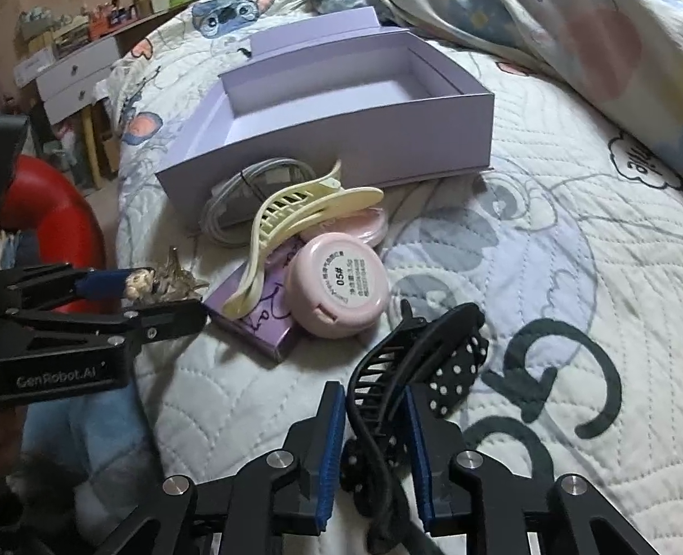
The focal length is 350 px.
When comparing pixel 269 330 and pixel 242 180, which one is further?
pixel 242 180

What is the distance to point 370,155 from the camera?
8.15 inches

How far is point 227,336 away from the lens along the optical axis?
0.564ft

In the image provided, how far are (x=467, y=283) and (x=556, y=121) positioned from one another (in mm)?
227

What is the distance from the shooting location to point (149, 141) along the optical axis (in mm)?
343

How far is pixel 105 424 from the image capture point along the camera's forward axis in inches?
7.60

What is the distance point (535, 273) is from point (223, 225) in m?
0.192

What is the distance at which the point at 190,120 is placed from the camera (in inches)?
10.14

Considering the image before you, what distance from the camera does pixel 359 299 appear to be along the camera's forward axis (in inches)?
6.10

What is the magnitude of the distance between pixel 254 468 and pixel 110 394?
206 millimetres

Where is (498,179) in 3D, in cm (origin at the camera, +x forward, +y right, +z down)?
(22.8, 11.2, -7.4)

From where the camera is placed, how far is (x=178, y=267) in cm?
19.2

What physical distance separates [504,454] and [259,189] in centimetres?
19.1

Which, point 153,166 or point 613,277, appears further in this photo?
point 153,166

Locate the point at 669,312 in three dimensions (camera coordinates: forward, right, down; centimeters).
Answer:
(14.4, 20.5, 1.8)

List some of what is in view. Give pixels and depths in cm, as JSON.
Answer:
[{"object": "polka-dot bow", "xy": [410, 356], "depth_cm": 12.6}, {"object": "pink compact", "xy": [339, 283], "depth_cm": 15.5}, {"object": "open lilac box", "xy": [382, 134], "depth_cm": 19.7}]

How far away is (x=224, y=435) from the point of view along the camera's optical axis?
139mm

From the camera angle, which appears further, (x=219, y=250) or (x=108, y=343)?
(x=219, y=250)
